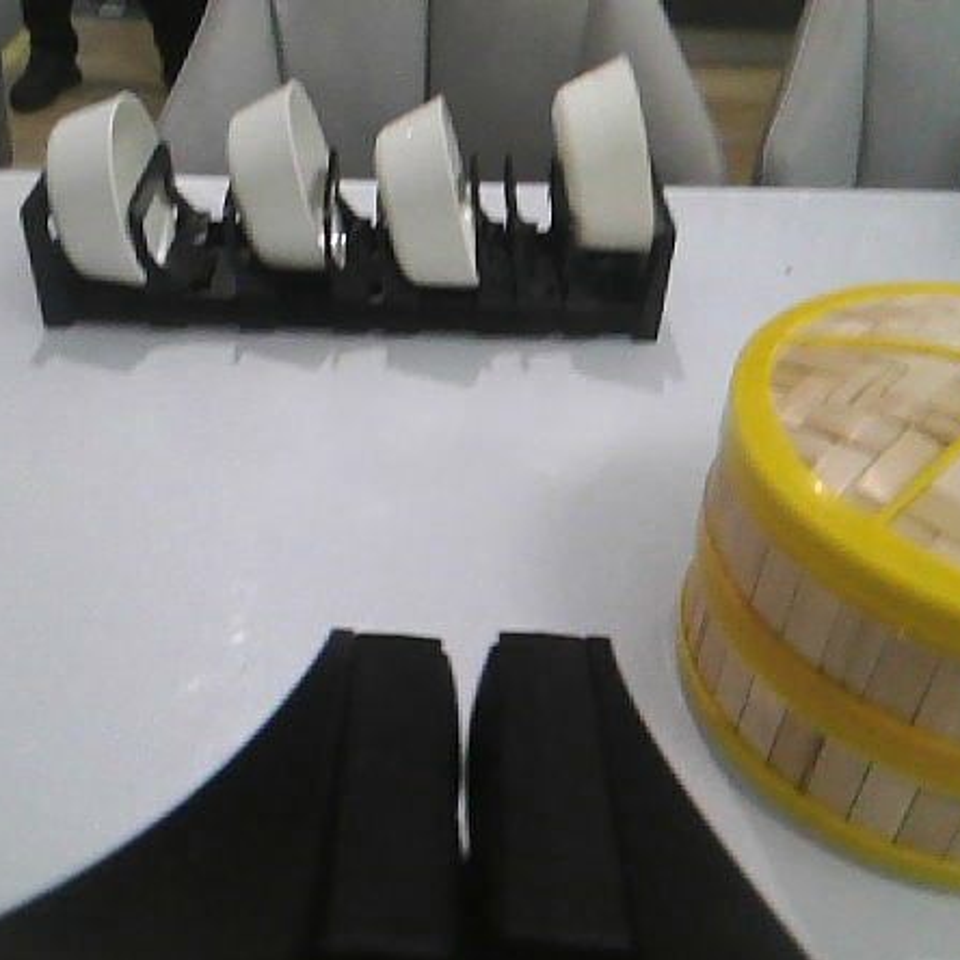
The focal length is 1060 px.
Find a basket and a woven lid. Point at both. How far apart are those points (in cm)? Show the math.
Basket: pixel (920, 604), depth ≈ 34.5 cm
Woven lid: pixel (943, 444), depth ≈ 37.6 cm
Difference across the image ≈ 5.7 cm
Depth difference = 37.6 - 34.5 = 3.1 cm
Straight-line distance = sqrt(difference across the image^2 + depth difference^2) = sqrt(5.7^2 + 3.1^2) = 6.5 cm
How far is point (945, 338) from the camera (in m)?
0.426
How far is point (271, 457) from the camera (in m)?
0.600
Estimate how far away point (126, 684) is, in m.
0.472
